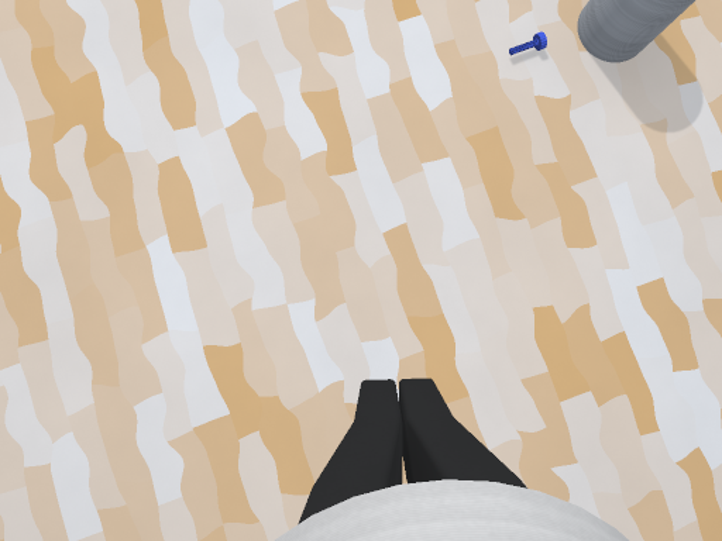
Query: To point the jaws dead-on at pixel (54, 54), how much should they move horizontally and vertically in the end effector's frame? No need to be exact. Reply in plain English.
Result: The planar move that aligns the end effector with pixel (54, 54) is 0.19 m left and 0.13 m up.
Query: Tell me the along-axis distance from the gripper's tips to the bolt. No need to be exact. Reply in plain English.
Result: Looking down the gripper's axis, the fingertips are behind the bolt by 0.18 m.
Query: Which way is the bolt, left or right of the gripper jaws? Reply in plain English.
Result: Relative to the end effector, the bolt falls on the right.
Query: Please say whether pixel (515, 399) lies to the right of the robot's hand.
Result: yes
